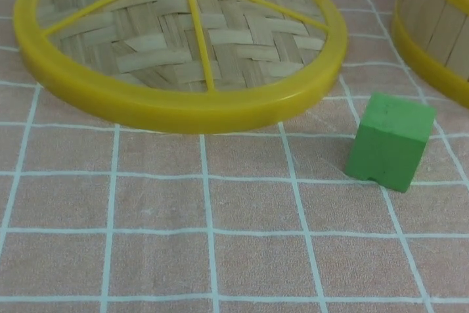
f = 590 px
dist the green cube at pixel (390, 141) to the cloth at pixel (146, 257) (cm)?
14

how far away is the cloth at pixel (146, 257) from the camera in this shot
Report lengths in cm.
27

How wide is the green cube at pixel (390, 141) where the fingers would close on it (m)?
0.03

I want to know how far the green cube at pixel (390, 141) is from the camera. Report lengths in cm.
30

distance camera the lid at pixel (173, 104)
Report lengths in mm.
329

